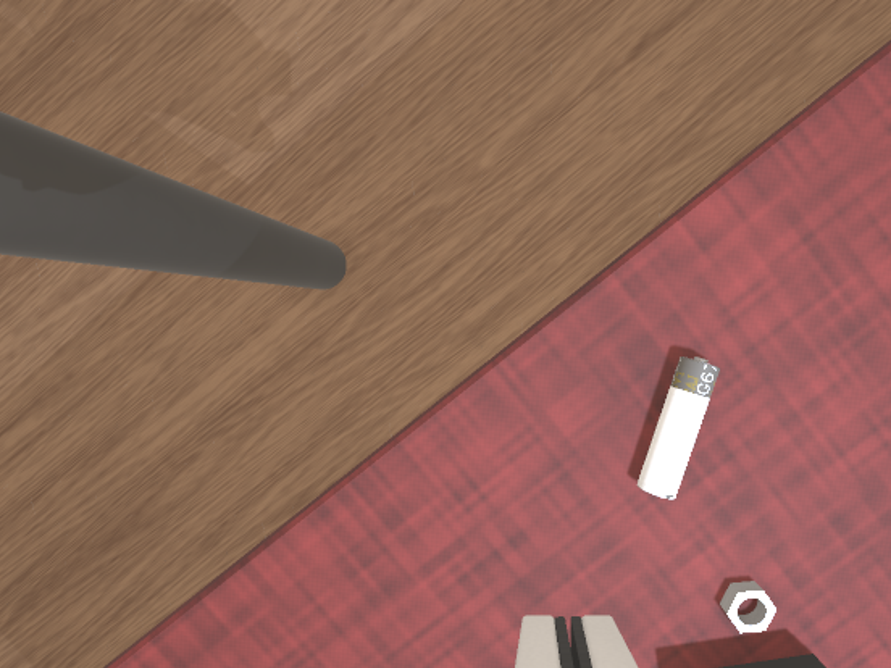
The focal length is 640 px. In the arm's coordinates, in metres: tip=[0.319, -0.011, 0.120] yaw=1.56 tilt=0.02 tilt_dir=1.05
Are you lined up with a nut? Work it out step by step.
Nut: at (754, 617)
Going straight down, the gripper lands at: (535, 479)
Error right in the image ≈ 0.084 m
Error up in the image ≈ -0.053 m
Image right, in the arm's axes = (cos(yaw), sin(yaw)) = (cos(1.56), sin(1.56)) = (0.011, 1.000)
Image up, in the arm's axes = (-sin(yaw), cos(yaw)) = (-1.000, 0.011)
Move = error right × image right + error up × image up = 0.084 × (0.011, 1.000) + (-0.053) × (-1.000, 0.011) = (0.054, 0.083) m
New position = tip + move = (0.319, -0.011) + (0.054, 0.083) = (0.373, 0.072) m
Length of the move = √(0.054² + 0.083²) = 0.099 m
Lined up (within 0.02 m)? 0.099 ≥ 0.02, so no
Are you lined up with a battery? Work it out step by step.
Battery: at (678, 426)
Going straight down, the gripper lands at: (535, 479)
Error right in the image ≈ 0.050 m
Error up in the image ≈ 0.023 m
Image right, in the arm's axes = (cos(yaw), sin(yaw)) = (cos(1.56), sin(1.56)) = (0.011, 1.000)
Image up, in the arm's axes = (-sin(yaw), cos(yaw)) = (-1.000, 0.011)
Move = error right × image right + error up × image up = 0.050 × (0.011, 1.000) + 0.023 × (-1.000, 0.011) = (-0.022, 0.050) m
New position = tip + move = (0.319, -0.011) + (-0.022, 0.050) = (0.297, 0.039) m
Length of the move = √((-0.022)² + 0.050²) = 0.055 m
Lined up (within 0.02 m)? 0.055 ≥ 0.02, so no
